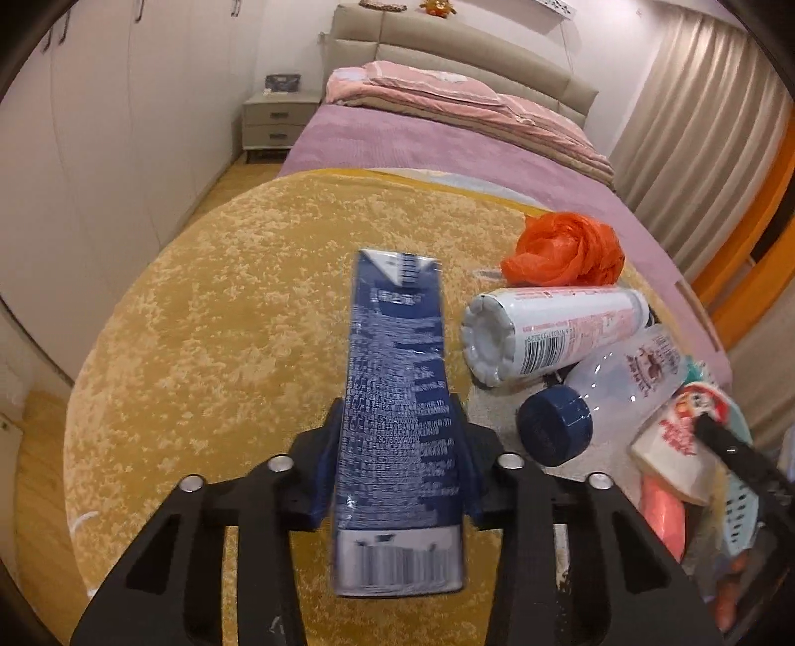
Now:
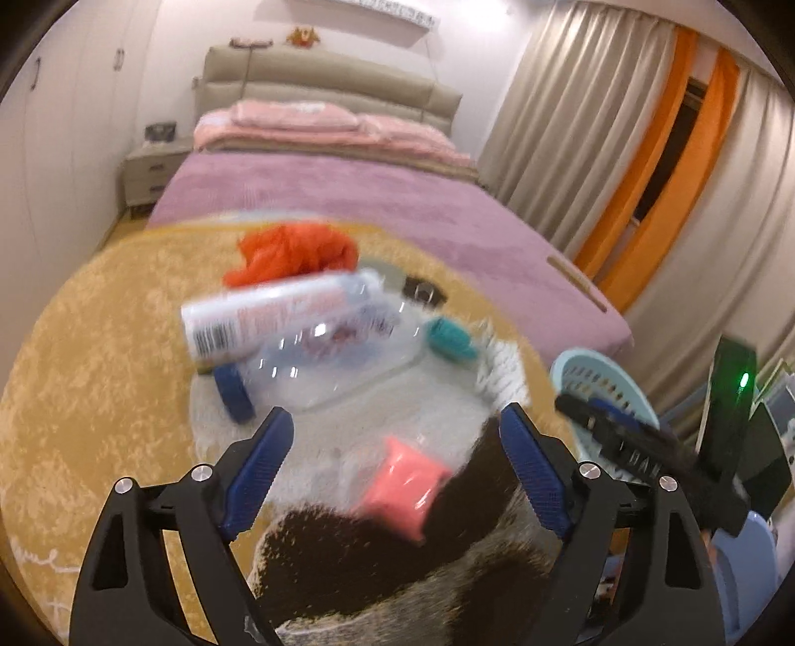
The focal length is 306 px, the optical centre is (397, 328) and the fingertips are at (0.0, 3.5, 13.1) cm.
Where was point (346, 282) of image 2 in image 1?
[633, 300]
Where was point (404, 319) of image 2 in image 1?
[680, 355]
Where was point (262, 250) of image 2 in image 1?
[560, 242]
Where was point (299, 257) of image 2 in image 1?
[593, 260]
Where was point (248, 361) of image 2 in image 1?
[565, 383]
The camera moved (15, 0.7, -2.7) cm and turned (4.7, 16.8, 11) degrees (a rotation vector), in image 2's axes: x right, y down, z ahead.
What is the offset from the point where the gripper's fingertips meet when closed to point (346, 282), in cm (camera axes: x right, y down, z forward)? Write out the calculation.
Match in image 1: (633, 300)
Lens distortion: too large to triangulate
Estimated depth ≈ 24.4 cm
Right of the camera ≈ -4.2 cm
Down from the camera ≈ -3.8 cm
From the fingertips = (right, down, depth) − fingertips = (-4.2, -3.8, 24.4) − (0.0, 3.5, 13.1) = (-4.2, -7.3, 11.3) cm
Is that point where the fingertips would close? no
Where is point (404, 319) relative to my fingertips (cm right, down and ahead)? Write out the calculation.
Match in image 1: (680, 355)
Lens distortion: too large to triangulate
Estimated depth ≈ 22.9 cm
Right of the camera = (x − centre x) × depth ÷ focal length = (404 − 397) × 22.9 ÷ 306 = 0.5 cm
Down from the camera = (y − centre y) × depth ÷ focal length = (319 − 328) × 22.9 ÷ 306 = -0.7 cm
From the fingertips = (right, down, depth) − fingertips = (0.5, -0.7, 22.9) − (0.0, 3.5, 13.1) = (0.5, -4.2, 9.8) cm
Is that point where the fingertips would close? no
